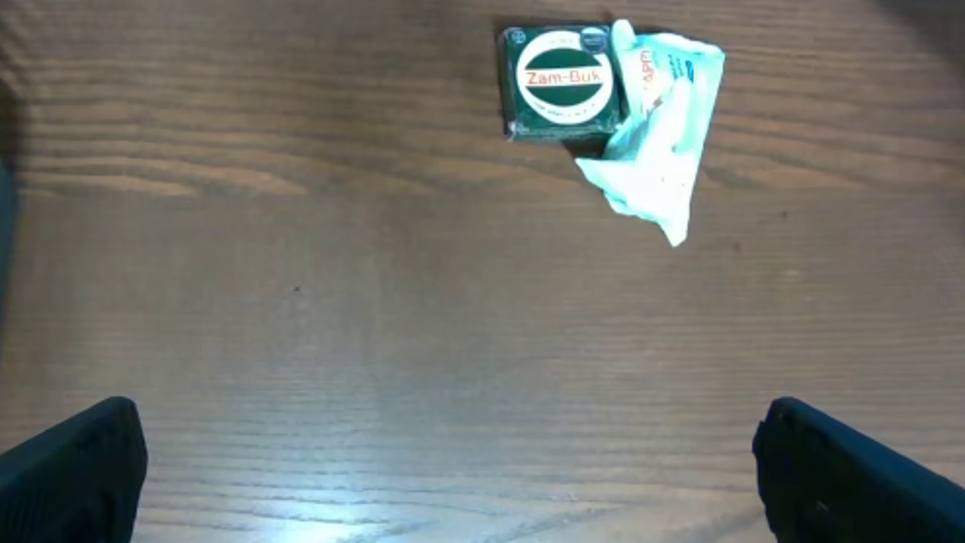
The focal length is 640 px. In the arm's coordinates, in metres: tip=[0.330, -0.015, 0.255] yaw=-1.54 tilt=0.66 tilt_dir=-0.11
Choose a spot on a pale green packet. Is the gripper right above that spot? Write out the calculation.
Pale green packet: pixel (645, 172)
Where the gripper would land: (389, 363)
Error right in the image ≈ 0.135 m
Error up in the image ≈ 0.104 m
Image right, in the arm's axes = (cos(yaw), sin(yaw)) = (cos(-1.54), sin(-1.54)) = (0.031, -1.000)
Image up, in the arm's axes = (-sin(yaw), cos(yaw)) = (1.000, 0.031)
Move = error right × image right + error up × image up = 0.135 × (0.031, -1.000) + 0.104 × (1.000, 0.031) = (0.108, -0.132) m
New position = tip + move = (0.330, -0.015) + (0.108, -0.132) = (0.438, -0.147) m
Length of the move = √(0.108² + (-0.132)²) = 0.171 m
Lined up (within 0.02 m)? 0.171 ≥ 0.02, so no
